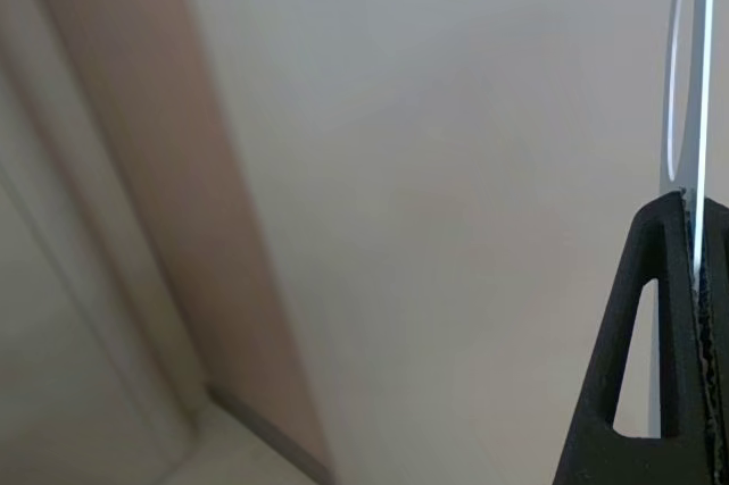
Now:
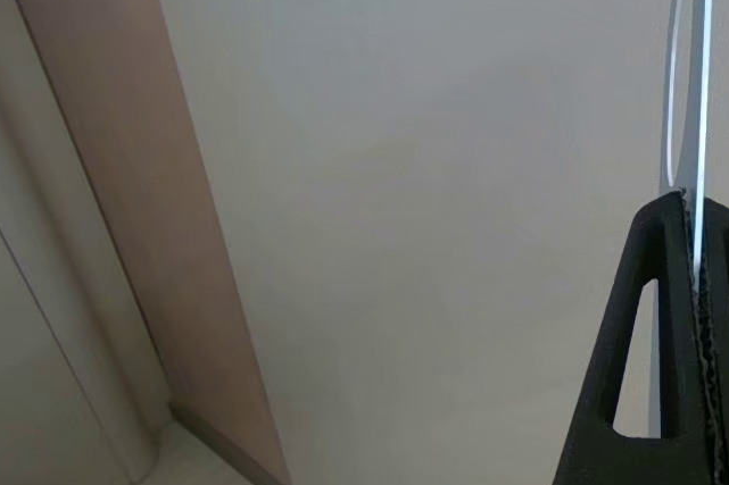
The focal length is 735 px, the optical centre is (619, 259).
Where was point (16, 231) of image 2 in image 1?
[47, 217]
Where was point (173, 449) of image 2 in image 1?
[212, 430]
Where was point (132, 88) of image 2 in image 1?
[158, 67]
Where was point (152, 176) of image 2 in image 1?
[182, 159]
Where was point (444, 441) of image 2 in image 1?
[494, 430]
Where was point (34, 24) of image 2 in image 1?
[54, 2]
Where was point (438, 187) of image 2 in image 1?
[493, 173]
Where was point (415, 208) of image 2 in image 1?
[467, 194]
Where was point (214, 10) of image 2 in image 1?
out of view
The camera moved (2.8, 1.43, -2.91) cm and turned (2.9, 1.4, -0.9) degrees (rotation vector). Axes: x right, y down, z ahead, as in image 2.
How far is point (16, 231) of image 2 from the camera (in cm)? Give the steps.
Same point in image 1: (47, 217)
Lens distortion: too large to triangulate
Depth by eye ≈ 75.6 cm
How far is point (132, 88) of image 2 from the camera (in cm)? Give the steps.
Same point in image 1: (158, 67)
Lens distortion: small
With the camera's turn undone = (158, 67) rotated by (-2.9, -1.4, 0.9) degrees = (141, 96)
Parallax in x = 141 - 132 = 9 px, too small to triangulate
Depth by eye ≈ 63.0 cm
